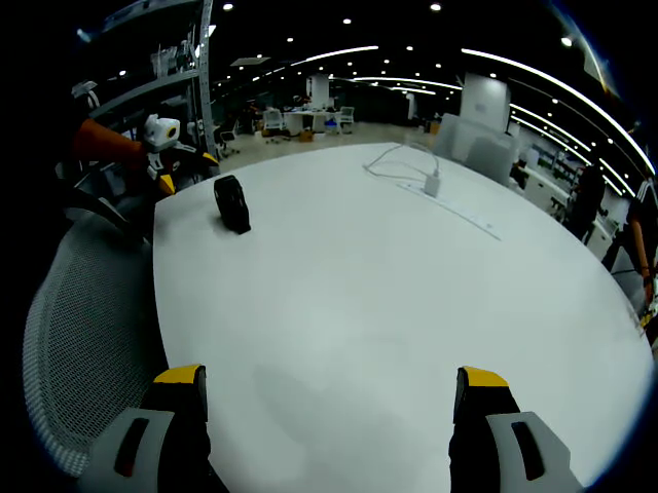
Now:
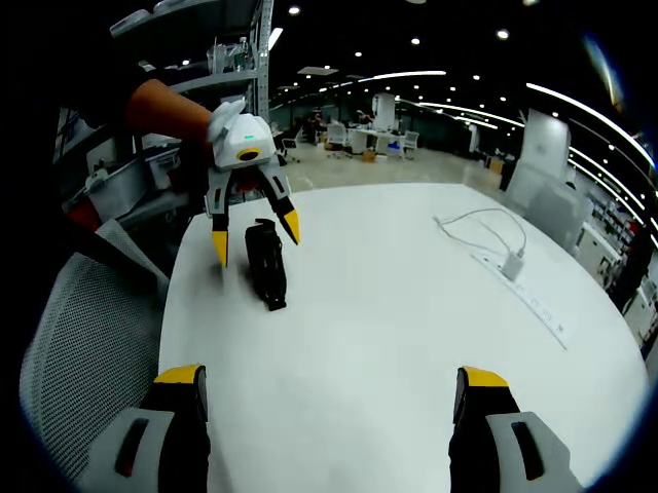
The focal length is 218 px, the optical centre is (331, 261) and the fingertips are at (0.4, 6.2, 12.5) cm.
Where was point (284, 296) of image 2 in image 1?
[249, 225]
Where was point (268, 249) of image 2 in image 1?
[233, 188]
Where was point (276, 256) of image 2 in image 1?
[239, 194]
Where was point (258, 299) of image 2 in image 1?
[228, 232]
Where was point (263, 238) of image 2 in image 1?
[228, 182]
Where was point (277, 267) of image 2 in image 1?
[241, 204]
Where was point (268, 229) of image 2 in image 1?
[229, 177]
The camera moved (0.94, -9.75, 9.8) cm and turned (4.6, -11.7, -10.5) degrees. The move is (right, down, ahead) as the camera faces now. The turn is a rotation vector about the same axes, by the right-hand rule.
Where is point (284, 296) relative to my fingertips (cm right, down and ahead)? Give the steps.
Same point in image 1: (249, 225)
Lens distortion: too large to triangulate
Depth by eye ≈ 27.6 cm
Right of the camera ≈ -6.1 cm
Down from the camera ≈ 4.7 cm
From the fingertips = (right, down, depth) - fingertips = (-6.1, 4.7, 27.6) - (0.4, 6.2, 12.5) = (-6.5, -1.5, 15.1) cm
Between the fingers? no
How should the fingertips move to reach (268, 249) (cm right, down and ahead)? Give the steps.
Same point in image 1: (233, 188)
Lens distortion: too large to triangulate
Depth by eye ≈ 27.6 cm
Right of the camera ≈ -8.2 cm
Down from the camera ≈ -1.6 cm
From the fingertips = (right, down, depth) - fingertips = (-8.2, -1.6, 27.6) - (0.4, 6.2, 12.5) = (-8.6, -7.8, 15.1) cm
Between the fingers? no
